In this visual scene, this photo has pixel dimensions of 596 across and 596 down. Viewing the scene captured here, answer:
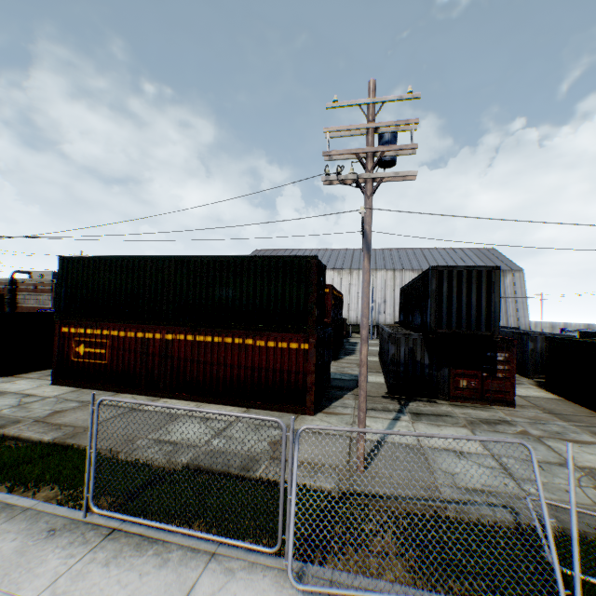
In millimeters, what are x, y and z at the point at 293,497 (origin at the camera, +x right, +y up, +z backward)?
(-62, -2959, -4414)

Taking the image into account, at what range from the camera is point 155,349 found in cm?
1271

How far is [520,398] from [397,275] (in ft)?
118

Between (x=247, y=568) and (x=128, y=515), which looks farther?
(x=128, y=515)

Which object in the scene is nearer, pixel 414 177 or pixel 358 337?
pixel 414 177

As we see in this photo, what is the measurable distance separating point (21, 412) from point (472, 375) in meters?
17.7

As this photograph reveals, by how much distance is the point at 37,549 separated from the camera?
4.64m

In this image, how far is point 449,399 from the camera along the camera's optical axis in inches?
537

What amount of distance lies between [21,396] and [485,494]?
1618 centimetres

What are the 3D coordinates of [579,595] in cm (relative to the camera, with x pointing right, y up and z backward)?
(359, -379, -379)

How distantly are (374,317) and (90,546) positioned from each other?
46.1 metres

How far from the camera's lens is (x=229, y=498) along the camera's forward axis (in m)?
6.08

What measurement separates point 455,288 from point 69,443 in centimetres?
1420

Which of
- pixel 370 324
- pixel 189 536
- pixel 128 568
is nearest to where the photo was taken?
pixel 128 568

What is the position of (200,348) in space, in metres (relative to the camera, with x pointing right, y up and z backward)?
(-4.00, -2.08, -12.23)

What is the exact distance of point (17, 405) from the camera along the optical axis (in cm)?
1092

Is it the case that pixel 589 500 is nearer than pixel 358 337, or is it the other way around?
pixel 589 500

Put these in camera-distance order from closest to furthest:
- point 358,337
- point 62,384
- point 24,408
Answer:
point 24,408, point 62,384, point 358,337

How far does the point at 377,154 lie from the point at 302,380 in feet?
26.0

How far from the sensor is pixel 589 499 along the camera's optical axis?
21.4ft

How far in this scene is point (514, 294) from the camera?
44750mm

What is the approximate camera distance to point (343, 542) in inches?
210

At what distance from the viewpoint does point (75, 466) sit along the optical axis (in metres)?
7.20
